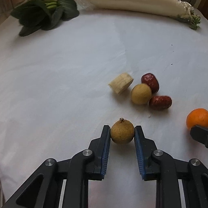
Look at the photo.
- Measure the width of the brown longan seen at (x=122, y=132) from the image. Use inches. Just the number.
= 1.0
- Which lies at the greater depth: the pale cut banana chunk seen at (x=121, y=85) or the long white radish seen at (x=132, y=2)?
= long white radish
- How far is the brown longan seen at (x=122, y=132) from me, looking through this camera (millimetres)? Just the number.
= 107
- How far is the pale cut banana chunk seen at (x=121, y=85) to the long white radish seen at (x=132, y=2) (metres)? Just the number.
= 0.236
